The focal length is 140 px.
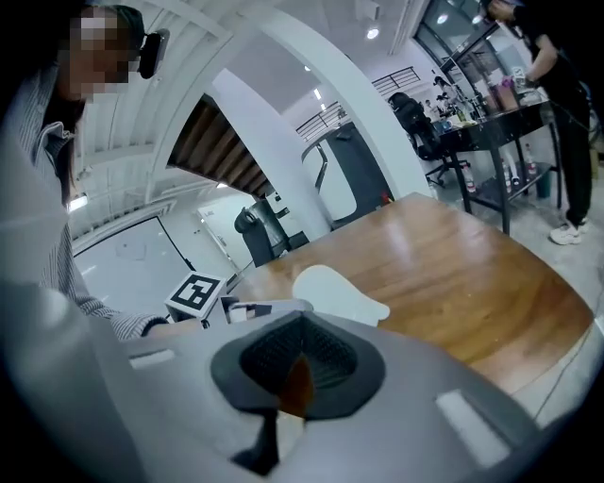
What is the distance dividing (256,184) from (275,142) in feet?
4.849

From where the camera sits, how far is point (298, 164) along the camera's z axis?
1.903 m

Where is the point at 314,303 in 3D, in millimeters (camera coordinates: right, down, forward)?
(17, 95, 208)

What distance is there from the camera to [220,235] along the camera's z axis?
131.73 inches

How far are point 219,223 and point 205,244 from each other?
74.6cm

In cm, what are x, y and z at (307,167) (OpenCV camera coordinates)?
(4.0, -78.6, 141.1)

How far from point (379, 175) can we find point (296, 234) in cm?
136.5

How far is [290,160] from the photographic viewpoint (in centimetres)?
169.3

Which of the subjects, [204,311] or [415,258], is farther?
[415,258]

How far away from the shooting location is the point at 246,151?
6.923ft

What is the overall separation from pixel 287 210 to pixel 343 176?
3.232 ft

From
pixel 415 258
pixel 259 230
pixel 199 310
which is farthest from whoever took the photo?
pixel 259 230

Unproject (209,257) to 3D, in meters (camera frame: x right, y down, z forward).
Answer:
(-2.185, 0.364, 2.938)

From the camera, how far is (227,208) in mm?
3798

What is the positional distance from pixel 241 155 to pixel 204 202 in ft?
6.488

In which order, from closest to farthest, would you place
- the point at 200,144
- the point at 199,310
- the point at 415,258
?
1. the point at 199,310
2. the point at 415,258
3. the point at 200,144

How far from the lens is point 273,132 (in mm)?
1687

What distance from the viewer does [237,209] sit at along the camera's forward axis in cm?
405.3

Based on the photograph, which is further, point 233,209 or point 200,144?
point 233,209

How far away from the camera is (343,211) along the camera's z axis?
1.394 m

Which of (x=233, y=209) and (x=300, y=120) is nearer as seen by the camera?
(x=233, y=209)

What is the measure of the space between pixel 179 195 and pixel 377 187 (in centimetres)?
384.5

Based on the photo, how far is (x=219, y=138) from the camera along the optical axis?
1746mm
